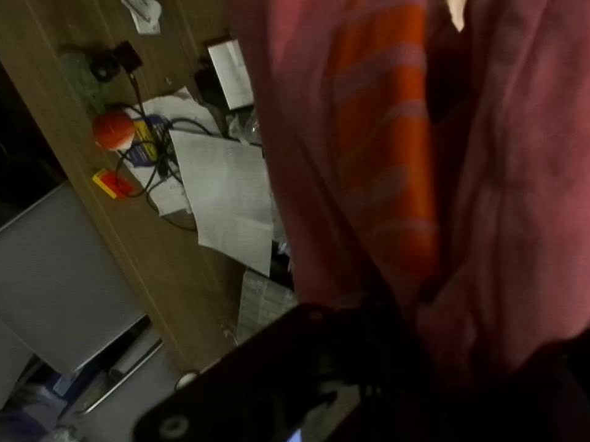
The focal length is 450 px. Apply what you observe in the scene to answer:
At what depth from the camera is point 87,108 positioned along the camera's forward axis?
0.947 metres

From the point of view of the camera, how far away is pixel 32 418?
2.232m

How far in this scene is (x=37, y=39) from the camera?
895 millimetres

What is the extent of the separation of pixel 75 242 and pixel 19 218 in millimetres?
145

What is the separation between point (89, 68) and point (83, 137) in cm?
22.4

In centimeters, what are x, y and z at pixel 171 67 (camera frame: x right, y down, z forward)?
(-21.4, -26.8, 80.4)

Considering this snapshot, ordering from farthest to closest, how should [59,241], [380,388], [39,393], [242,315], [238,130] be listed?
[39,393] > [59,241] > [242,315] > [238,130] > [380,388]

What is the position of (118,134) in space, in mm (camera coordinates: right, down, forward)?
(-339, -166, 894)

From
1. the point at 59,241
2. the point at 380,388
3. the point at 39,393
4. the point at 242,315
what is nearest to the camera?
the point at 380,388

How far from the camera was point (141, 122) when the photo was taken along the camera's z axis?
90.4 centimetres

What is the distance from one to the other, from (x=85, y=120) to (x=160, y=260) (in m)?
0.391

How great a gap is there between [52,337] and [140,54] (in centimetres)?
89.2

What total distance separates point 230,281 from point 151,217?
0.242 m

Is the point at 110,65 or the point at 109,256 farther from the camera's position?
the point at 109,256

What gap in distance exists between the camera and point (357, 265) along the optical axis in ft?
0.418

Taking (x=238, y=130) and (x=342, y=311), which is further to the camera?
(x=238, y=130)

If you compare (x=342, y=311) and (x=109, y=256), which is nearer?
(x=342, y=311)

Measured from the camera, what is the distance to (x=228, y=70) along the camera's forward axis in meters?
0.732

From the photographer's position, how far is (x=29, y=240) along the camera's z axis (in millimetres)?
1250

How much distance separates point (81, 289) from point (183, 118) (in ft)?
2.378

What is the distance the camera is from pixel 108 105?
921 millimetres

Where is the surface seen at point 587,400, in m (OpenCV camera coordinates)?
(0.053, 0.033, 0.078)

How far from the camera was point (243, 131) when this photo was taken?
802mm
